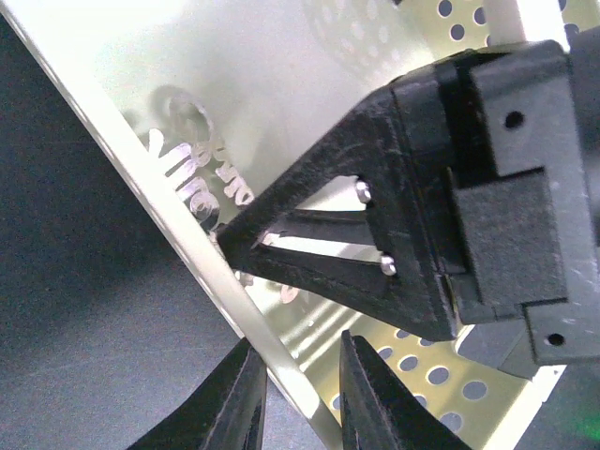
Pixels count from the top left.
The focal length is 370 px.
Question: From where this photo was taken, how far away is pixel (13, 63)?
Answer: 13.4 cm.

Question: Give me the range from the camera to pixel (66, 190).
Answer: 13.7 cm.

Question: Give the depth of pixel (380, 363) relative to the camera.
Answer: 7.4 cm.

Question: Can you estimate how far pixel (380, 363) is from pixel (66, 190)?
Answer: 13.0 cm.

Question: What's nearer the camera in this picture, pixel (96, 238) or pixel (512, 32)?
Answer: Pixel (512, 32).

Question: Give the depth of pixel (184, 195) relative to the camera.
Answer: 15.2 cm.

